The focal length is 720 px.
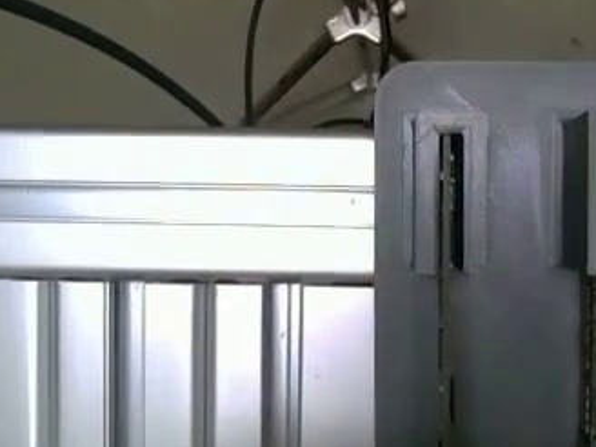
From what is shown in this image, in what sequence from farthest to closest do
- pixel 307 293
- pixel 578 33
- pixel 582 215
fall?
1. pixel 578 33
2. pixel 307 293
3. pixel 582 215

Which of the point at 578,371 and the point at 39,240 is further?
the point at 39,240

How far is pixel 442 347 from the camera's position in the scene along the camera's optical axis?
16.7 cm

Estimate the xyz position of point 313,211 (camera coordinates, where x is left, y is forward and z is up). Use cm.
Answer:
(-0.4, 18.1, 0.3)

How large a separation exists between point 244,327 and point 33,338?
0.05 m

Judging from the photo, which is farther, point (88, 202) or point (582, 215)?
point (88, 202)

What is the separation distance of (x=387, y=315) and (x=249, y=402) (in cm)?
4.4

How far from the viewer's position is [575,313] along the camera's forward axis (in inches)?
6.47

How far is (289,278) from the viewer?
18.3cm

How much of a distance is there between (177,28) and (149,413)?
37.35 inches

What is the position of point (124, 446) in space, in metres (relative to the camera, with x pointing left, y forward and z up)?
(0.044, 0.189, -0.057)

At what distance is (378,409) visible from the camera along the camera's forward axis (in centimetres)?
17.1

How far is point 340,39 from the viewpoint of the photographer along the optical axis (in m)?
0.64

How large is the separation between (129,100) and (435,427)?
97.7 centimetres

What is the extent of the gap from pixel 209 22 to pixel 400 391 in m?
0.96

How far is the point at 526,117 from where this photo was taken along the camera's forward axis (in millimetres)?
165

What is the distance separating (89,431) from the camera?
190mm

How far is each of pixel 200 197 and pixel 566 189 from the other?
0.295 feet

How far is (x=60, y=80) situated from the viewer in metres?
1.09

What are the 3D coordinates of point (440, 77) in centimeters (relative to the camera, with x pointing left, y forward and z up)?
(-3.4, 16.8, 3.5)

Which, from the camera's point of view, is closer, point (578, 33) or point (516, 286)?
point (516, 286)

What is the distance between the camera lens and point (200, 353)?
187mm

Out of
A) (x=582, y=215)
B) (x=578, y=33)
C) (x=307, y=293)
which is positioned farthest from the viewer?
(x=578, y=33)
